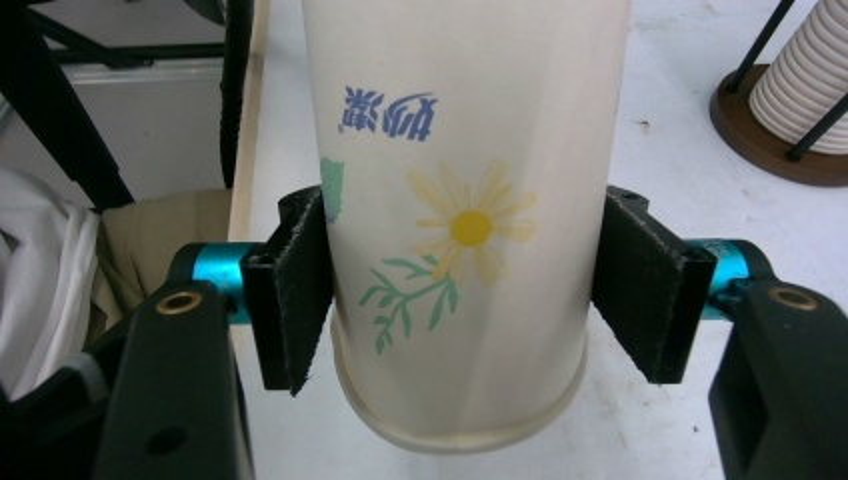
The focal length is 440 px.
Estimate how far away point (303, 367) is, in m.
0.087
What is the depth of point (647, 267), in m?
0.084
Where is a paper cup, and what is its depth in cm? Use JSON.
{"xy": [467, 87], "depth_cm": 6.9}
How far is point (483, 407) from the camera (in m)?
0.093
